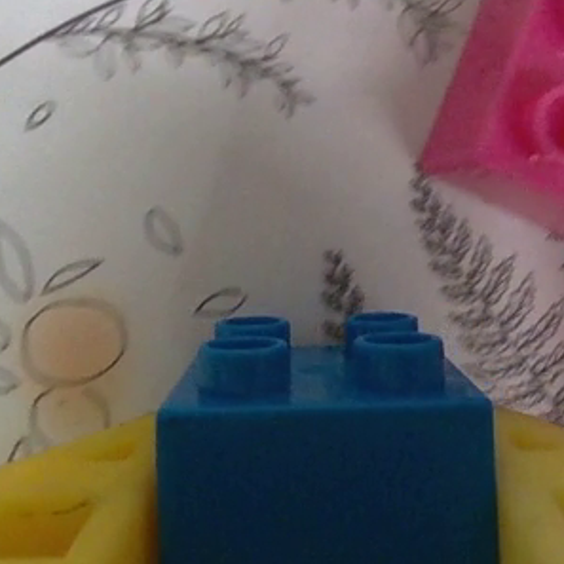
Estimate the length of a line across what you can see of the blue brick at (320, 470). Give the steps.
True span ≈ 3.2 cm
Endpoints: (156, 470), (494, 470)
Span in pixels = 494 - 156 = 338 px
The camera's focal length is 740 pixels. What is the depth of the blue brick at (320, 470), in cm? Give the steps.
Distance = focal length × true span / span in pixels = 740 × 3.2 / 338 = 7.0 cm
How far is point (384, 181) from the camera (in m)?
0.11
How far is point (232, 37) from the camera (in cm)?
10.3
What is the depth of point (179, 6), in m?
0.10
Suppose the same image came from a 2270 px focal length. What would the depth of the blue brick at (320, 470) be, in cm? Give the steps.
Distance = focal length × true span / span in pixels = 2270 × 3.2 / 338 = 21.5 cm
